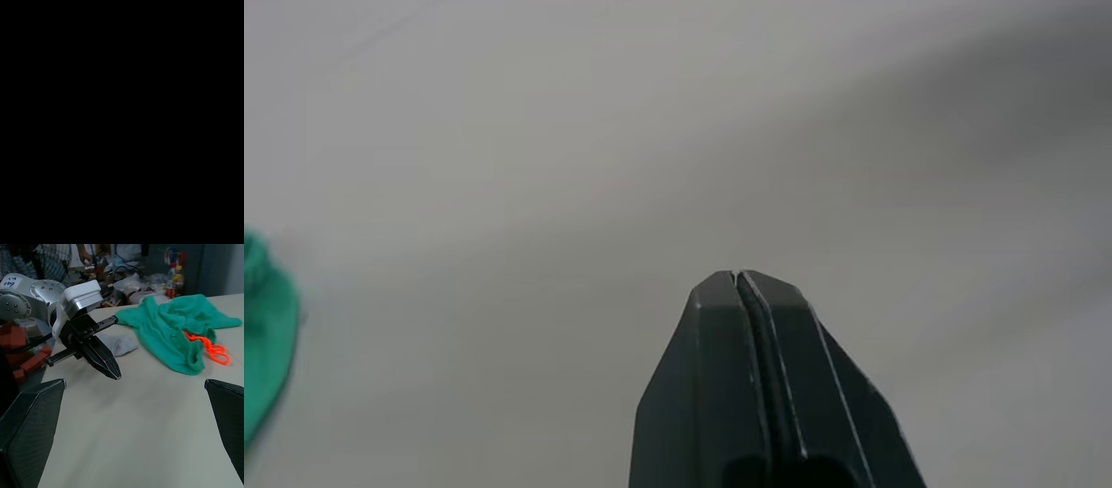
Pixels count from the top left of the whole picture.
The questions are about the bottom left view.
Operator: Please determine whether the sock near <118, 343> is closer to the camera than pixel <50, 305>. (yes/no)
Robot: no
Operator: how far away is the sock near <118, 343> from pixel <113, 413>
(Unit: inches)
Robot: approximately 8 in
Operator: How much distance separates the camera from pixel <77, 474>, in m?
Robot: approximately 0.22 m
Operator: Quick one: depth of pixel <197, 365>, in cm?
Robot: approximately 34 cm
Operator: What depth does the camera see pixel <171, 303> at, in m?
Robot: approximately 0.49 m
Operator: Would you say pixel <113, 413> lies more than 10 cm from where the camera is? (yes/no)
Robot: yes
